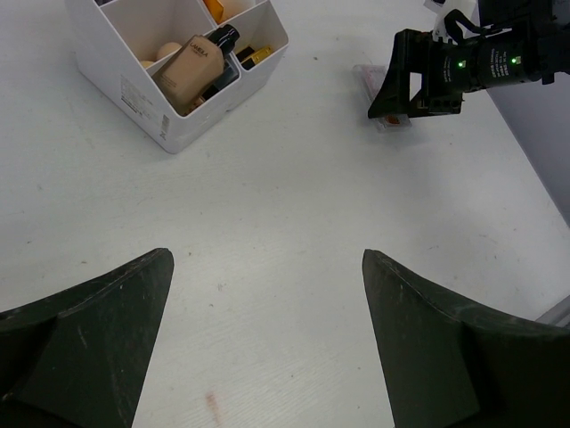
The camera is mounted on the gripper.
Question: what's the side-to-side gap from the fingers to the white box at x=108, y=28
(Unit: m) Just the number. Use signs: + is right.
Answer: -0.136

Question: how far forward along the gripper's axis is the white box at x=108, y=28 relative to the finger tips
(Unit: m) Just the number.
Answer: 0.217

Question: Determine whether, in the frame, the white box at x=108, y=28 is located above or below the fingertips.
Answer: above

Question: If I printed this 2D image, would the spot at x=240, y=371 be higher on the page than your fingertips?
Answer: no

